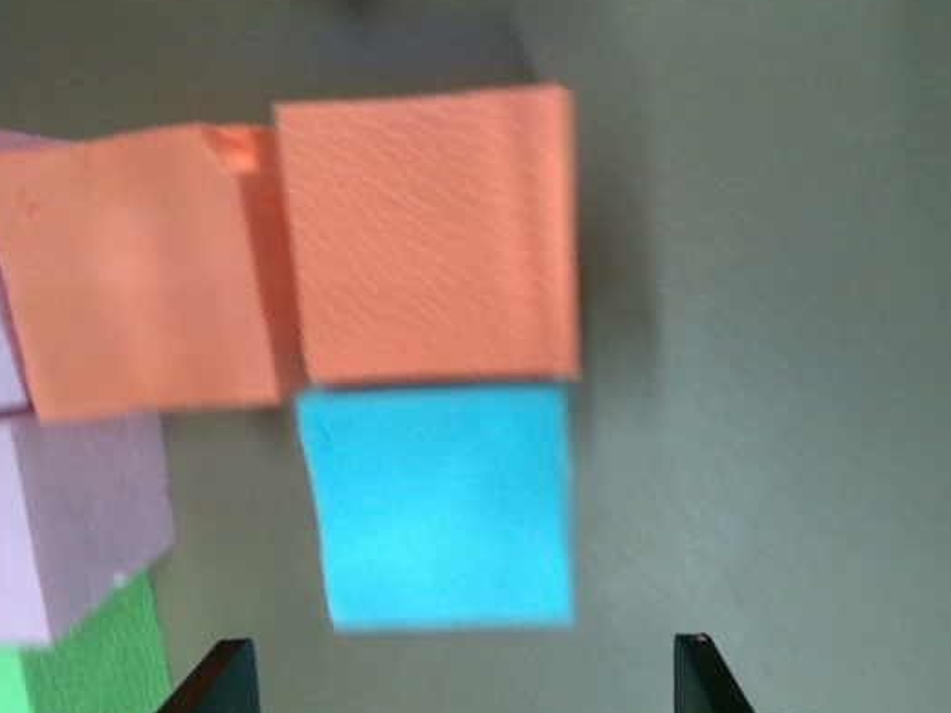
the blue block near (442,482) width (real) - 6 centimeters.
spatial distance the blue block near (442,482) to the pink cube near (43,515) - 10 centimeters.
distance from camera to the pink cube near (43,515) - 17 centimeters.
